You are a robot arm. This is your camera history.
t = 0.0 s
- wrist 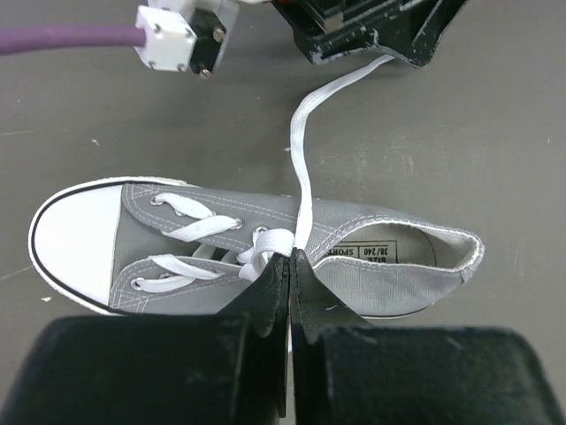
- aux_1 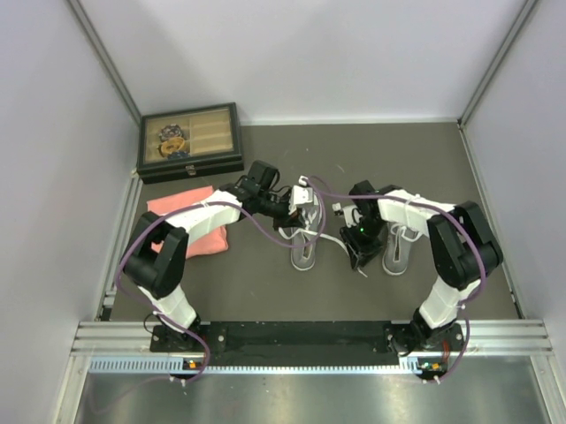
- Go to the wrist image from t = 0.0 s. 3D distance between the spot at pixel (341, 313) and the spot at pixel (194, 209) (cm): 12.7
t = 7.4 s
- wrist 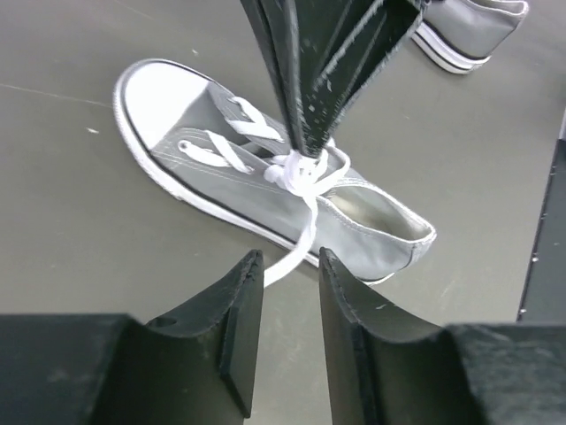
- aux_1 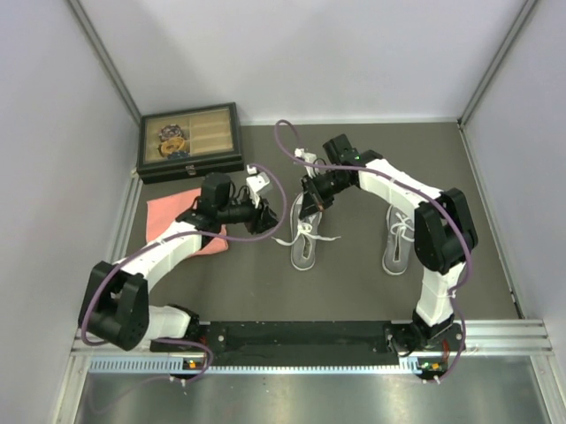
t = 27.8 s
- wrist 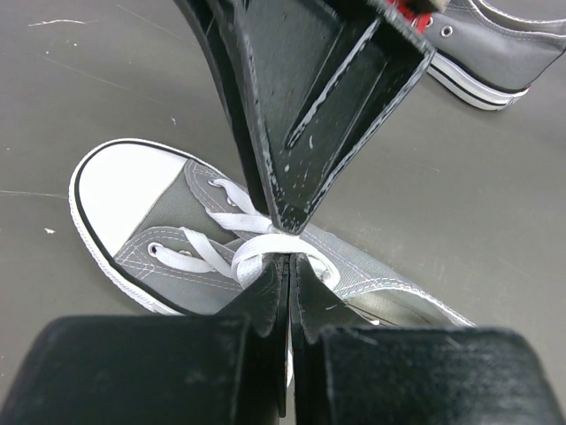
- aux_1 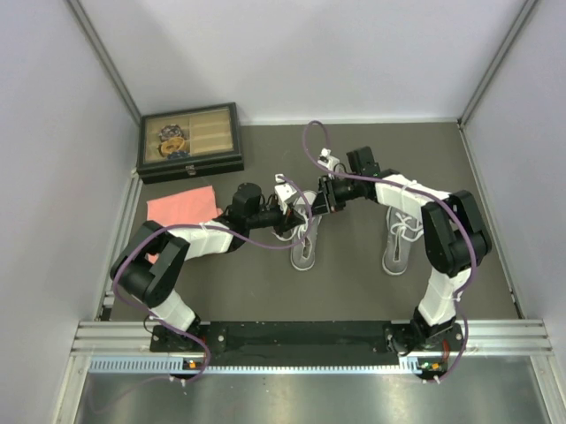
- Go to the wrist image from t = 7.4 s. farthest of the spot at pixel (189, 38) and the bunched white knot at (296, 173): spot at pixel (189, 38)
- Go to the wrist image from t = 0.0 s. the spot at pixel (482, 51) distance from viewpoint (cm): 26.2
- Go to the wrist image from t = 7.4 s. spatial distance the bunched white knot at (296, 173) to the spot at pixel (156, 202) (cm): 12.4
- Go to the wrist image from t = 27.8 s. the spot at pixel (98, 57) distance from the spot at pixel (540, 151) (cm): 38.3
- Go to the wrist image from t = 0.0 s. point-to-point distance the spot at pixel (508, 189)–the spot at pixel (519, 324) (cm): 9.5
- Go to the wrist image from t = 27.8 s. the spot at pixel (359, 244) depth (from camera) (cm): 24.8
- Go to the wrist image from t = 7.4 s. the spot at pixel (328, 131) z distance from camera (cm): 16.9
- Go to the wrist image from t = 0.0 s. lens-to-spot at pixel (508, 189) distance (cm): 24.8
